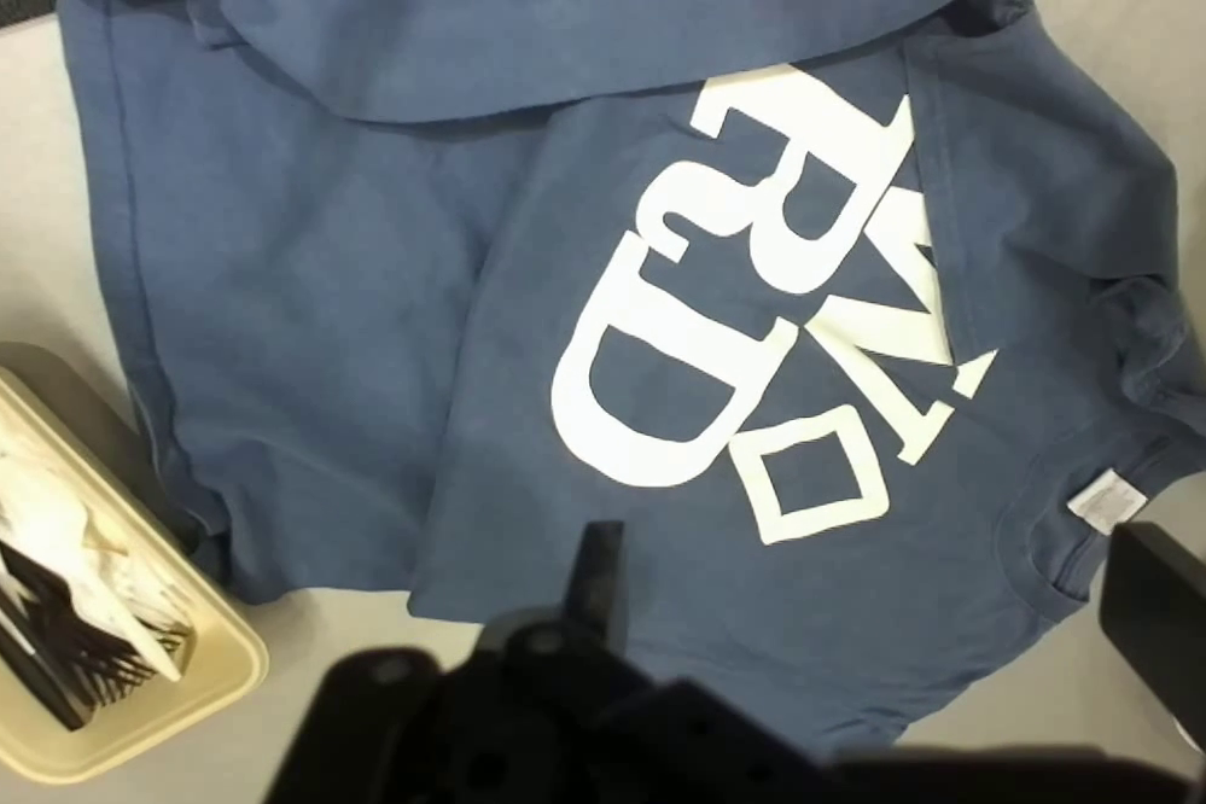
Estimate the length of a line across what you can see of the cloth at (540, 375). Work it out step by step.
True size ≈ 57.5 cm
Edges: (128, 375), (1205, 375)
Size in the image = 1205 − 128 = 1077 px
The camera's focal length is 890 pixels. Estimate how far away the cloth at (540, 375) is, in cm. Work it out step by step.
Depth = focal length × true size / size in the image = 890 × 57.5 / 1077 = 47.5 cm
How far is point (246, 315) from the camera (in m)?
0.43
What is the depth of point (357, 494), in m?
0.47
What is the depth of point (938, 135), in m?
0.43
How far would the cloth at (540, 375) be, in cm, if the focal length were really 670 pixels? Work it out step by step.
Depth = focal length × true size / size in the image = 670 × 57.5 / 1077 = 35.8 cm
